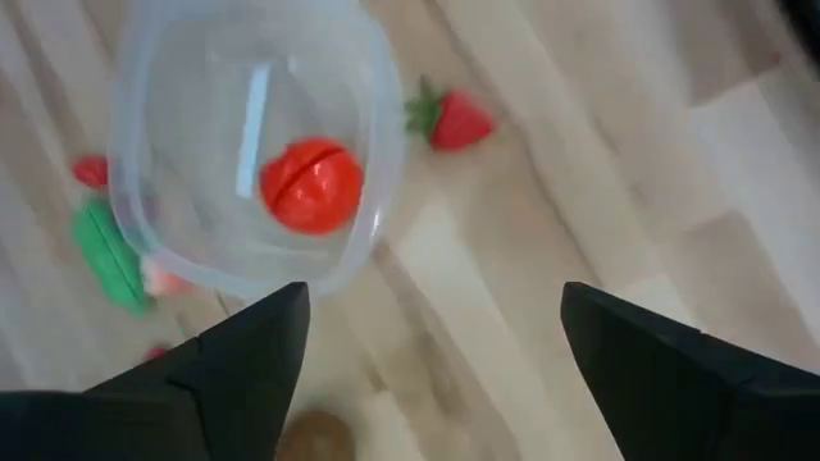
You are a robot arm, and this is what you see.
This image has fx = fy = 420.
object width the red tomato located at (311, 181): 5.2 centimetres
